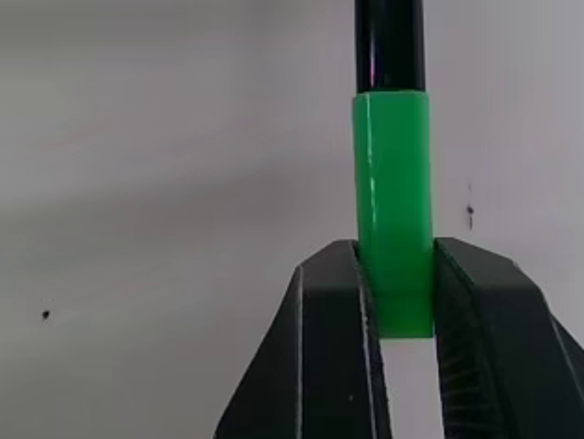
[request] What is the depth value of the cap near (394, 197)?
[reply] Approx. 9.7 cm
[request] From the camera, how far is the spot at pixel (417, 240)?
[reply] Approx. 9.7 cm
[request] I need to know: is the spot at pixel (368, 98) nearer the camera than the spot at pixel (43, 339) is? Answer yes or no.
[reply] Yes
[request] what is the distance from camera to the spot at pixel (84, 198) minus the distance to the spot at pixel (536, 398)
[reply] Approx. 10.5 cm
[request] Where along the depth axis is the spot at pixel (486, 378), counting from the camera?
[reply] Approx. 7.0 cm
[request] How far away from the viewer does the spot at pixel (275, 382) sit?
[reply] Approx. 6.9 cm
